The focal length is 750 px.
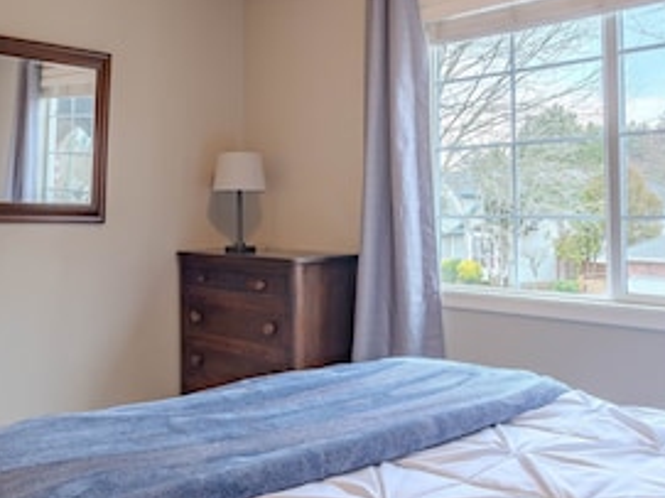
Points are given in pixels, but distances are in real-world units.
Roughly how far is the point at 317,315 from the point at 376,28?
122 cm

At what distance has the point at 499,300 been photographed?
120 inches

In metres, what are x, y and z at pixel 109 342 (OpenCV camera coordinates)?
(-1.04, 0.43, 3.34)

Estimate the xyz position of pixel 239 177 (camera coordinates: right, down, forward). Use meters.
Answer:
(-0.46, -0.34, 3.53)

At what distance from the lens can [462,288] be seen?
323 centimetres

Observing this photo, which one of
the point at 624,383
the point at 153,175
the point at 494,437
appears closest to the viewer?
the point at 494,437

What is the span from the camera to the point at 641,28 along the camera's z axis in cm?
282

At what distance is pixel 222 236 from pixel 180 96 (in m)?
0.74

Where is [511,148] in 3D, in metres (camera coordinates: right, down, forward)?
(0.68, -0.40, 3.15)

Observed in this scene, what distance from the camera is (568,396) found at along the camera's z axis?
200cm

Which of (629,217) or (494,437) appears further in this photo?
(629,217)

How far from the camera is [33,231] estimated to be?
305cm

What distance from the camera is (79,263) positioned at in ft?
10.6

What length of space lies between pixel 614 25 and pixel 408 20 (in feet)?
2.46

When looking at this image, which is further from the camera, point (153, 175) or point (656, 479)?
point (153, 175)

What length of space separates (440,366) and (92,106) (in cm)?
201

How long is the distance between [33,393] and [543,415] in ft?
7.15

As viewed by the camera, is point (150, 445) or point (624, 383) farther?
point (624, 383)

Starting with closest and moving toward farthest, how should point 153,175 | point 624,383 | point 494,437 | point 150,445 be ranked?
1. point 150,445
2. point 494,437
3. point 624,383
4. point 153,175

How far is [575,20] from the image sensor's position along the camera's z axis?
116 inches

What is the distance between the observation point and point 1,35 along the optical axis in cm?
293

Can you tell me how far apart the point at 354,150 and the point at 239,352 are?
3.41 feet

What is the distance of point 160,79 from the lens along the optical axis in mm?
3527
